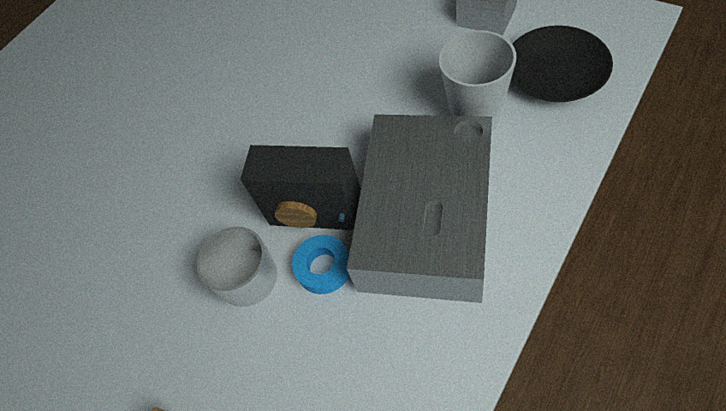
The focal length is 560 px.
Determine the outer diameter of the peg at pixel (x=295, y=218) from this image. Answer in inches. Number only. 1.8
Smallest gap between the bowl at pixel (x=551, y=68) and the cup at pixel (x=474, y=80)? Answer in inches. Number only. 1.0
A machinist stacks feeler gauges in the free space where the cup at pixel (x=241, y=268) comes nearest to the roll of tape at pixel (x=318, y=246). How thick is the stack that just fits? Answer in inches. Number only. 0.8
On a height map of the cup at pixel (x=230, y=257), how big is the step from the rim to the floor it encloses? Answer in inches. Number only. 1.9
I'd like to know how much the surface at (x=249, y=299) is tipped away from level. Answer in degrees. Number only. 86
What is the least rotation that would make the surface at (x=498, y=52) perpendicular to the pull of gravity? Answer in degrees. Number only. 83
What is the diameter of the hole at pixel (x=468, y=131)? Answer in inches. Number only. 1.2
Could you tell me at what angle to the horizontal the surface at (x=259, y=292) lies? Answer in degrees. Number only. 87
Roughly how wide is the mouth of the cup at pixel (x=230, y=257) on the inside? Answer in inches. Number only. 2.7
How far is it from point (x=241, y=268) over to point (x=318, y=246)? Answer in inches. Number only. 3.7
